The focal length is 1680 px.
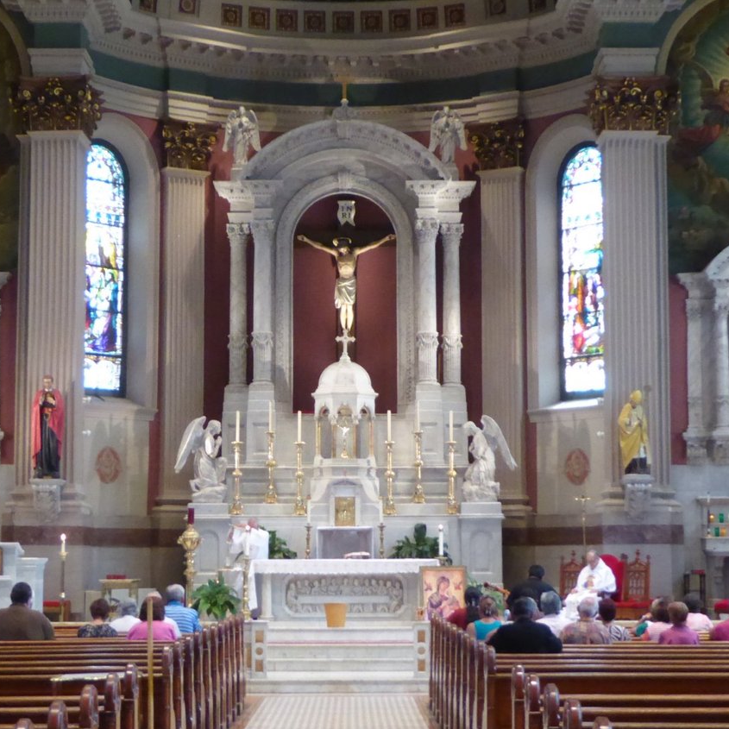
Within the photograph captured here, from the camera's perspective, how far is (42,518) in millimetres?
23916

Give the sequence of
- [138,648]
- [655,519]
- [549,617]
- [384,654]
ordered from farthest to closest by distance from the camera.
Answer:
[655,519] → [384,654] → [549,617] → [138,648]

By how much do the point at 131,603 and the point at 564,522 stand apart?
10.8m

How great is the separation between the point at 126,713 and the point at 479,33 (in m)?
20.0

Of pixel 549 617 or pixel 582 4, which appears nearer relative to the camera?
pixel 549 617

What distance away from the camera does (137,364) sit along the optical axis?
26.8 meters

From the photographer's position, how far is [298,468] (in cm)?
2524

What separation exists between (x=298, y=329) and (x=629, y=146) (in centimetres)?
629

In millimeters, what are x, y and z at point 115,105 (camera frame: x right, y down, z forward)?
(-3973, -4124, 26694)

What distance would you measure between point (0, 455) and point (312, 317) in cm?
574

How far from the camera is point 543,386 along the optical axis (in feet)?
88.0

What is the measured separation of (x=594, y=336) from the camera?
87.2 feet

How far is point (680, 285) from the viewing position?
25334 millimetres

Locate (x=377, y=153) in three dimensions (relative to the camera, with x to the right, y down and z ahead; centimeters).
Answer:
(21, -335, 2676)

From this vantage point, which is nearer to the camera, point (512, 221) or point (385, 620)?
point (385, 620)

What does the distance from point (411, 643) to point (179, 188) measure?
10146 millimetres

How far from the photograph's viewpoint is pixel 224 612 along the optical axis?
20.5 metres

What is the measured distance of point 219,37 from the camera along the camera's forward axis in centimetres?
2750

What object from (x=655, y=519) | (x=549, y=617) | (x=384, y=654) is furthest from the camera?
(x=655, y=519)

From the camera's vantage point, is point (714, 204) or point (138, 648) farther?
point (714, 204)

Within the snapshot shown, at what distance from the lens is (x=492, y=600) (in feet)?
49.1

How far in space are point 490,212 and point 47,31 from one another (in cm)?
760

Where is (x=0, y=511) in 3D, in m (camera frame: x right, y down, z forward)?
(-5.35, 2.15, 24.72)
